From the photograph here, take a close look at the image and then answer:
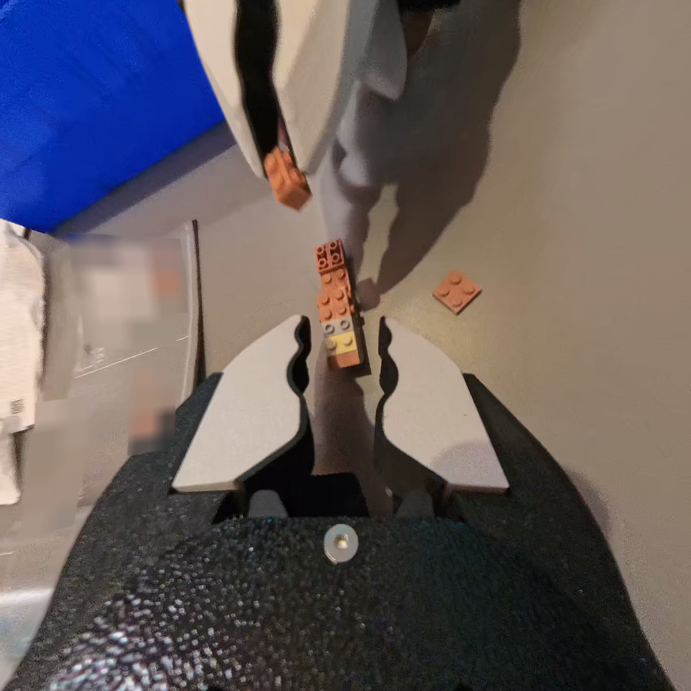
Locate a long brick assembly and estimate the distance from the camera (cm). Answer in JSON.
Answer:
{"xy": [336, 299], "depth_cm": 14.7}

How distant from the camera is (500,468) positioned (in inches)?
2.56

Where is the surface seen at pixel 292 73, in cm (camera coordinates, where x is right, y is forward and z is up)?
(-1.5, 7.9, 7.4)

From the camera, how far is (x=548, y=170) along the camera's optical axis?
0.139m

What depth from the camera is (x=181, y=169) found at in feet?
0.795

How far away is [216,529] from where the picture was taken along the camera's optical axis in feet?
0.167

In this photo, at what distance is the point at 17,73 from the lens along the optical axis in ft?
0.577

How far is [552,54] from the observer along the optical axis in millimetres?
150

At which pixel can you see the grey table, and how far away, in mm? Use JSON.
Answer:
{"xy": [560, 187], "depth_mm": 135}

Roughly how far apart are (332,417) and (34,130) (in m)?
0.294

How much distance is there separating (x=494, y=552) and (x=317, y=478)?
0.110m

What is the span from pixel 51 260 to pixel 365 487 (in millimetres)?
364

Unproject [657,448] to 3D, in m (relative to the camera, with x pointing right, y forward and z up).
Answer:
(0.113, 0.105, -0.037)

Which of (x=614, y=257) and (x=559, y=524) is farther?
(x=614, y=257)

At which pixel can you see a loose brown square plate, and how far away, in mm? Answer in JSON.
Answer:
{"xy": [456, 291], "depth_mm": 140}

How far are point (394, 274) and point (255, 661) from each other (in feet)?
0.484

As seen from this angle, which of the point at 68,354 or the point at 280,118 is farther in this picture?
the point at 68,354

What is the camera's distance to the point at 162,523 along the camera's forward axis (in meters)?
0.055

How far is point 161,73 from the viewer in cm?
19.4

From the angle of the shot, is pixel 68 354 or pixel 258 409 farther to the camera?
pixel 68 354
